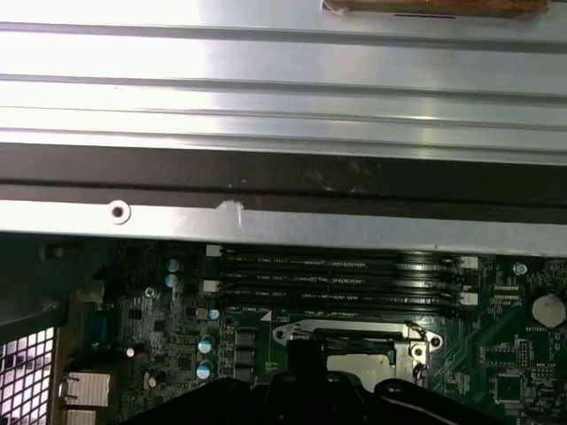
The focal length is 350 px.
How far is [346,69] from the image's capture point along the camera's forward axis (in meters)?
0.248

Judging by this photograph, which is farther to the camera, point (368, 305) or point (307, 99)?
point (307, 99)

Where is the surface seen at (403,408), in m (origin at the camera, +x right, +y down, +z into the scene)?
(0.035, 0.056, 0.102)

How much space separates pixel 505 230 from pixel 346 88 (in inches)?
7.89

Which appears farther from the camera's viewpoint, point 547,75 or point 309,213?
point 547,75

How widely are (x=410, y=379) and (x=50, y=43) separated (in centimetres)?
33.2

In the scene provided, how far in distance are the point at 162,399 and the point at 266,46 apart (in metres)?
0.244

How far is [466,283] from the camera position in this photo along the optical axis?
0.202 m

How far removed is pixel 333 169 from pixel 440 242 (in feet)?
0.085

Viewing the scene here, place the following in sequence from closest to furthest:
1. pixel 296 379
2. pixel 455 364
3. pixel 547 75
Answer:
pixel 296 379
pixel 455 364
pixel 547 75

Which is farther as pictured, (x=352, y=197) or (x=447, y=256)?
(x=447, y=256)

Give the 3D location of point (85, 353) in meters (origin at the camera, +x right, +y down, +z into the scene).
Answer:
(-0.115, 0.080, 0.204)

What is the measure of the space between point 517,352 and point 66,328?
26.4 cm

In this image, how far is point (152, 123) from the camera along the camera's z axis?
246 mm

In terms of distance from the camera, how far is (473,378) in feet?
0.696

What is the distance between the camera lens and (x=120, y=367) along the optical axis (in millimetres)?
203

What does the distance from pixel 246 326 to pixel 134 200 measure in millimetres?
161

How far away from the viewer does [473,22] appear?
0.818 ft

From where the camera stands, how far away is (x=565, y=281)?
217 mm

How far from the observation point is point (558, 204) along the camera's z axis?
0.226 feet

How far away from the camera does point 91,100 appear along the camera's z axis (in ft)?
0.809

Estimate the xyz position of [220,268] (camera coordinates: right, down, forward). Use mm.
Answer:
(-36, 30, 205)

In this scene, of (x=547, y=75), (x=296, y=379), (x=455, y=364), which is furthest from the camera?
(x=547, y=75)
